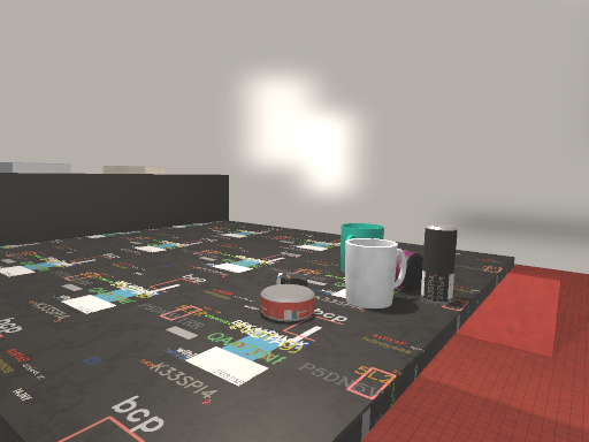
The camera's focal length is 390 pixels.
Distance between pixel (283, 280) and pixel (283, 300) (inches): 7 inches
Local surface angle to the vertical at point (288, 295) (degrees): 88°
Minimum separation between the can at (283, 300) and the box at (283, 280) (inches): 4 inches
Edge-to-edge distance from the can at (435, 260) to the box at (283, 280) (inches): 8 inches
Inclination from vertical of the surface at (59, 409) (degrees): 90°
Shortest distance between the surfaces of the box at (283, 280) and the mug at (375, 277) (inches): 4 inches
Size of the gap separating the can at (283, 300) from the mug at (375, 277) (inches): 3 inches
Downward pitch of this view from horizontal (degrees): 7°
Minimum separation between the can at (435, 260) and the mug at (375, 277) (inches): 1 inch
